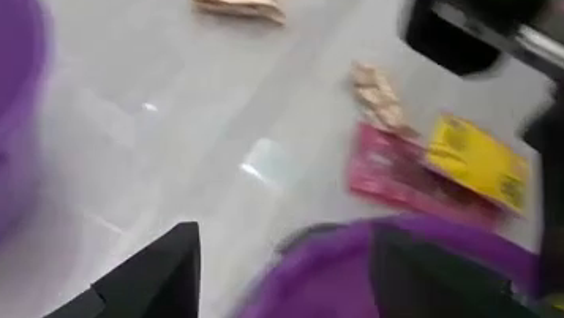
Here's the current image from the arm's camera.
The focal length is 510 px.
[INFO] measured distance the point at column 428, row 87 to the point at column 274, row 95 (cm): 13.4
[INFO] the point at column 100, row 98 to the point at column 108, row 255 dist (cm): 11.0
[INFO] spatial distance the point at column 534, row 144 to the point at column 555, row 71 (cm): 3.1
